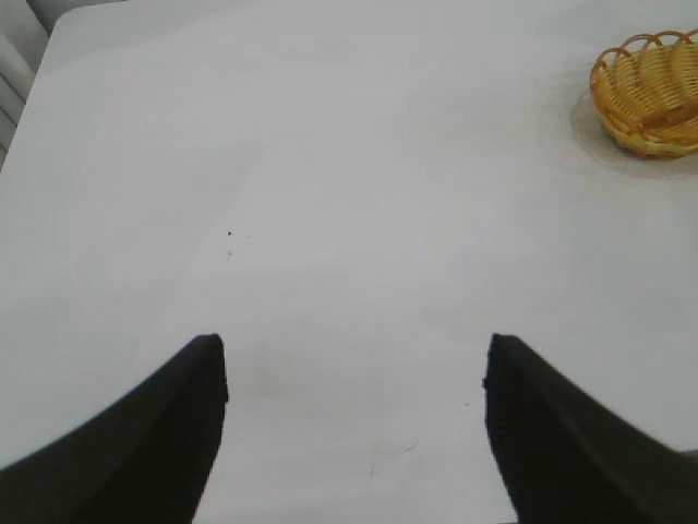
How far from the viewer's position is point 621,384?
1.239 feet

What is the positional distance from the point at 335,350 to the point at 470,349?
96 mm

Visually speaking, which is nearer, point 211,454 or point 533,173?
point 211,454

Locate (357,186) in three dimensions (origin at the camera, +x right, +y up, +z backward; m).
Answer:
(0.001, 0.054, -0.492)

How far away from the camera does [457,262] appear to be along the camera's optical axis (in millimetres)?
441

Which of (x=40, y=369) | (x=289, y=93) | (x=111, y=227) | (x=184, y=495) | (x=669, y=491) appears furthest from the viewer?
(x=289, y=93)

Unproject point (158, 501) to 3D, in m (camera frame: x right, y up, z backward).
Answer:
(-0.030, -0.039, -0.087)

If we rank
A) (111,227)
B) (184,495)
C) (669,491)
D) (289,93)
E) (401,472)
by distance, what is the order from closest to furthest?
(669,491)
(184,495)
(401,472)
(111,227)
(289,93)

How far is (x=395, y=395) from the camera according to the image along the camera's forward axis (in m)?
0.38

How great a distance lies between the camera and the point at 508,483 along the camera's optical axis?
11.0 centimetres

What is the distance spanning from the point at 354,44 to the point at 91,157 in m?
0.29

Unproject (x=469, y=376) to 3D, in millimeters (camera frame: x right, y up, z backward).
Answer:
(78, -88, -386)

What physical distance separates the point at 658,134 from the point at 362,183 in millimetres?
247

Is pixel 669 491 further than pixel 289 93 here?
No

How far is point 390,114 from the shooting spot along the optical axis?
0.54m

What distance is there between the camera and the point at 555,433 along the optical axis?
87 millimetres

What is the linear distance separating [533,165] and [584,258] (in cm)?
10.1

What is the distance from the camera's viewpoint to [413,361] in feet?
1.29

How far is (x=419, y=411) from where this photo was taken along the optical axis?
37.4cm

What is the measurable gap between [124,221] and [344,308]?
0.21 metres

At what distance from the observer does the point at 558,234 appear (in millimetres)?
452

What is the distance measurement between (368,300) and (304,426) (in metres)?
0.10

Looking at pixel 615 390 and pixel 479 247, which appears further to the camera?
pixel 479 247
